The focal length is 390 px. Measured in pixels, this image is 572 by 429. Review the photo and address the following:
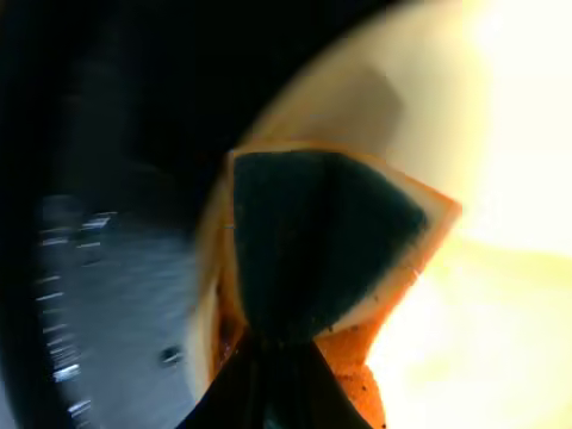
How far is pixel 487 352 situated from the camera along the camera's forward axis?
0.142 meters

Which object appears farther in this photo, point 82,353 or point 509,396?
point 509,396

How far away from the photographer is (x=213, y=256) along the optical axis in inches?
4.58

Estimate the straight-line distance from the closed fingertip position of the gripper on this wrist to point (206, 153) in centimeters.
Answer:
5.6

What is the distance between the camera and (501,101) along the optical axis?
11.8cm

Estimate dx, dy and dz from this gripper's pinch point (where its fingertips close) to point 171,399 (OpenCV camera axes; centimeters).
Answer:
(-3.7, 3.1, 3.9)

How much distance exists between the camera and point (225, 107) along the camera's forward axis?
0.106 meters

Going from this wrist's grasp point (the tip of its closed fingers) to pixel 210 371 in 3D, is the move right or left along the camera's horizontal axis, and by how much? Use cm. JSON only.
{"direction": "left", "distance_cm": 2.2}

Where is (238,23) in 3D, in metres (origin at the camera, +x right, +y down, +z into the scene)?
(-0.013, -0.051, 0.102)

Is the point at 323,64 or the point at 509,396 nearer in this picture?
the point at 323,64

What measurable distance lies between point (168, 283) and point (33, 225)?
1.68 inches

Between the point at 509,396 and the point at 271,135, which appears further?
the point at 509,396

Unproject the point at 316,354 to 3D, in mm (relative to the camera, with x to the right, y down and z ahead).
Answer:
(6, 29, 79)

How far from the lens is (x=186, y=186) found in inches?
4.37

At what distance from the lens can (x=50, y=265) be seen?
115 millimetres

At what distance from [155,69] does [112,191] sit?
0.121 ft

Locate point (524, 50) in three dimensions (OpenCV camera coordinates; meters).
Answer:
(0.069, -0.048, 0.114)

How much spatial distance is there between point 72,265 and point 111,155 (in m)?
0.037

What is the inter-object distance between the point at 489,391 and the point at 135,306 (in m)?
0.132

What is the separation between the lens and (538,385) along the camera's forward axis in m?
0.146

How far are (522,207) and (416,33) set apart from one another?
0.222 feet

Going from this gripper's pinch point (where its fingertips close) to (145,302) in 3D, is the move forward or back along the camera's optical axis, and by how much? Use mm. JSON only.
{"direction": "forward", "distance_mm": 28}

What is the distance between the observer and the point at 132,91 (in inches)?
4.13

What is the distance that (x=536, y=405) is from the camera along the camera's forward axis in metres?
0.148
